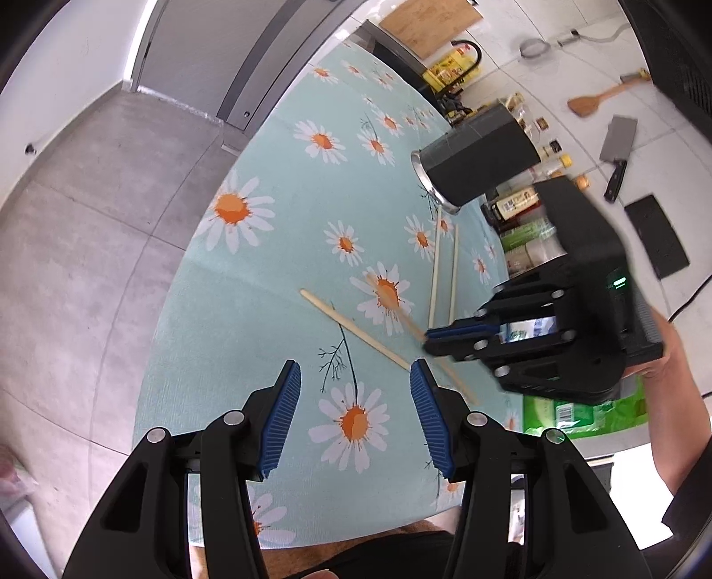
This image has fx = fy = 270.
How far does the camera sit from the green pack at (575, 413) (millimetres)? about 302 mm
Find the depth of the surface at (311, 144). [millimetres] about 226 mm
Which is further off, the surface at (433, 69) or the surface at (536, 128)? the surface at (433, 69)
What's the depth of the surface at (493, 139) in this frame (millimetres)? about 276 mm
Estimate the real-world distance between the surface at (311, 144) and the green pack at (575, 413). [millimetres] about 509 mm
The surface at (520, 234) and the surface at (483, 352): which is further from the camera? the surface at (520, 234)
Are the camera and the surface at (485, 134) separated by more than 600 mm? no
